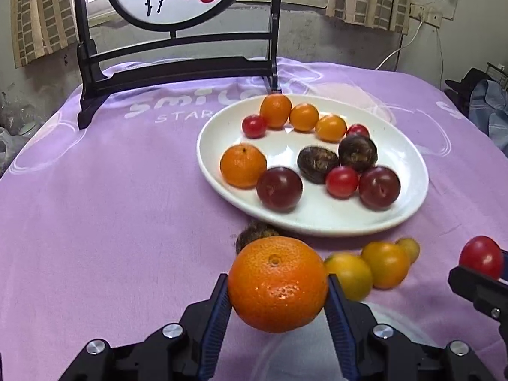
[request] If the orange fruit at (277, 275) is going to bump into the red tomato at (482, 254) by moving sideways, it has to move which way in the picture, right or left?
[reply] right
[request] Between the red tomato at (482, 254) and the orange fruit at (277, 275), which would max() with key set to pixel x return, the red tomato at (482, 254) or the orange fruit at (277, 275)?
[reply] the red tomato
[request] If the dark round fruit at (315, 161) were moved to exactly where the red tomato at (482, 254) is, would it look smaller in the photo?
[reply] no
[request] If the dark round fruit at (315, 161) and the red tomato at (482, 254) were lined up directly in front of the lens without changing how far each is from it, which would stay fully visible, the dark round fruit at (315, 161) or the red tomato at (482, 254)?
[reply] the red tomato
